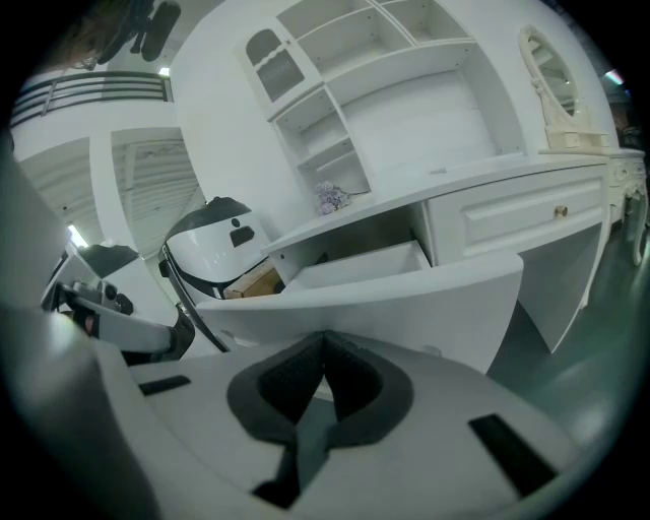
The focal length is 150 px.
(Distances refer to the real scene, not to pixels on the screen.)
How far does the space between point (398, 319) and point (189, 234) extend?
0.83 m

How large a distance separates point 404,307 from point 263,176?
1.16m

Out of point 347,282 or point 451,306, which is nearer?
point 451,306

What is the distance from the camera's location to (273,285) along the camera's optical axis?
509 mm

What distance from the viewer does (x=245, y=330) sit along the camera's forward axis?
0.16 meters

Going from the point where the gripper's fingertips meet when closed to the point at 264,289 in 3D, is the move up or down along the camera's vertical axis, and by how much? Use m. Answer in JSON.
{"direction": "down", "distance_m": 0.052}

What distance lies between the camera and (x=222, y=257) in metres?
0.64

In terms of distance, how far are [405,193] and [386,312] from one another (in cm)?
23.1

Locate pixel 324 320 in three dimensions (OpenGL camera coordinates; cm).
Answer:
(0.0, -4.7, -11.0)

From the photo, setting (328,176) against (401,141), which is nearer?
(401,141)

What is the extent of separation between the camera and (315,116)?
60.7cm

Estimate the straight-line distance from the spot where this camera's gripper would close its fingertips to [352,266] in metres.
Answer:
0.31

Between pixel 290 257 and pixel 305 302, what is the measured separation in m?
0.38

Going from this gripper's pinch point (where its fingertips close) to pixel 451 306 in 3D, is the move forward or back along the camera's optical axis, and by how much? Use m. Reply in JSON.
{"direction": "back", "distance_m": 0.034}

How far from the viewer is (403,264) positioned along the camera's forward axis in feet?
1.15

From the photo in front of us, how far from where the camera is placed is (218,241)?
638mm

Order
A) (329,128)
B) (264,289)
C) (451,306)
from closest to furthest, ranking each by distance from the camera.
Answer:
1. (451,306)
2. (264,289)
3. (329,128)

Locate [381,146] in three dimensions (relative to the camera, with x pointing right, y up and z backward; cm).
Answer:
(28.2, 55.5, -64.3)

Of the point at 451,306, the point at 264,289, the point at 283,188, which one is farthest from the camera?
the point at 283,188

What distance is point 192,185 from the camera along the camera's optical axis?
8.285 ft

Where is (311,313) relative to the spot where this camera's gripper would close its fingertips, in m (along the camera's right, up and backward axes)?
(-0.003, 0.011, -0.005)

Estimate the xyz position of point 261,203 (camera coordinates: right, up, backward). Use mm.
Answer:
(-468, 401, -1055)

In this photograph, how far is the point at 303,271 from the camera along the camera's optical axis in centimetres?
47.0

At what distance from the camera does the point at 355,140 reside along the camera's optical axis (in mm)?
488

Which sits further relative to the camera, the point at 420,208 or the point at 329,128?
the point at 329,128

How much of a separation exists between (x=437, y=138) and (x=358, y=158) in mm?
416

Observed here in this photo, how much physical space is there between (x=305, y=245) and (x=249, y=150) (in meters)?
0.93
